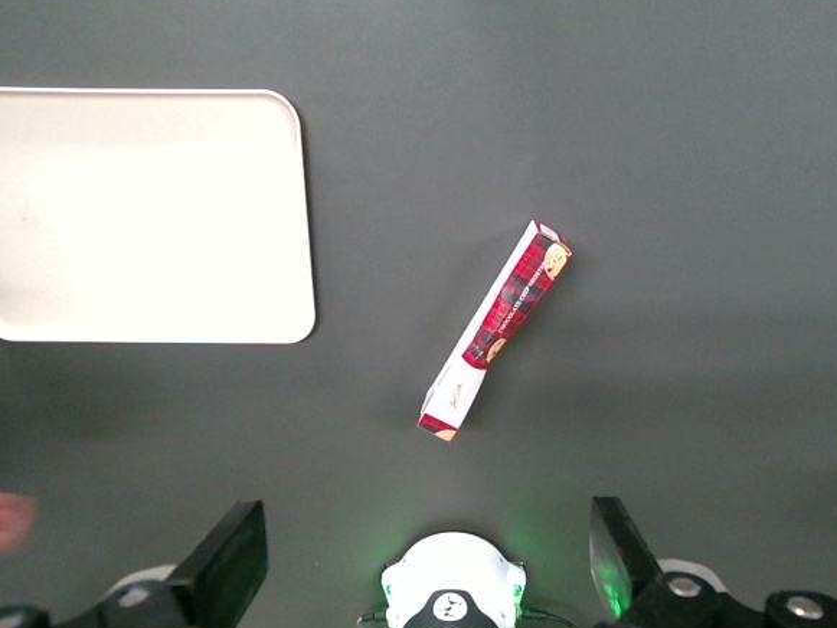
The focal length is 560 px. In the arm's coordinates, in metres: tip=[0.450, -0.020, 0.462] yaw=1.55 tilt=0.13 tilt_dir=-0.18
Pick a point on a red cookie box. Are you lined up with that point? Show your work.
Red cookie box: pixel (497, 330)
Where the gripper would land: (459, 247)
Error right in the image ≈ 0.038 m
Error up in the image ≈ -0.069 m
Image right, in the arm's axes = (cos(yaw), sin(yaw)) = (cos(1.55), sin(1.55)) = (0.021, 1.000)
Image up, in the arm's axes = (-sin(yaw), cos(yaw)) = (-1.000, 0.021)
Move = error right × image right + error up × image up = 0.038 × (0.021, 1.000) + (-0.069) × (-1.000, 0.021) = (0.070, 0.037) m
New position = tip + move = (0.450, -0.020) + (0.070, 0.037) = (0.520, 0.017) m
Length of the move = √(0.070² + 0.037²) = 0.079 m
Lined up (within 0.02 m)? 0.079 ≥ 0.02, so no
